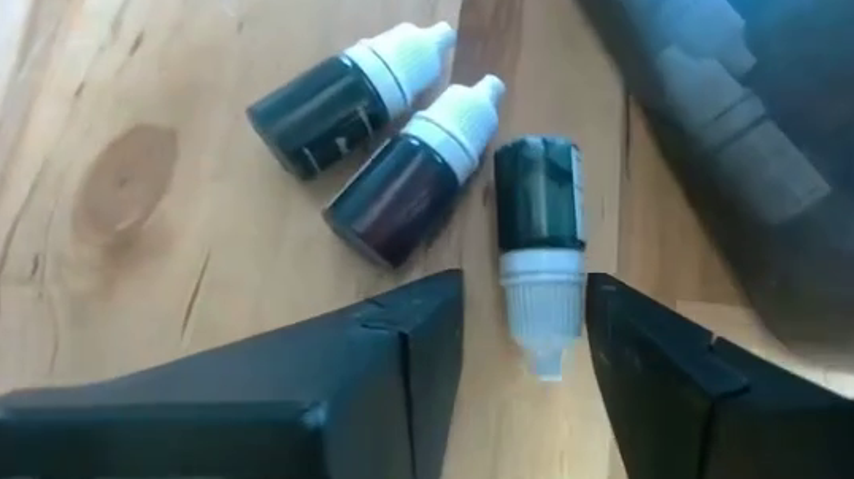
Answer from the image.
Which sideways direction is away from the white cap near (453, 126) for the gripper, left or right?
(A) left (B) right
B
As the picture shows it, must the dark bottle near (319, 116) be moved right or left so that it lines up with the unmoving gripper?
(A) left (B) right
B
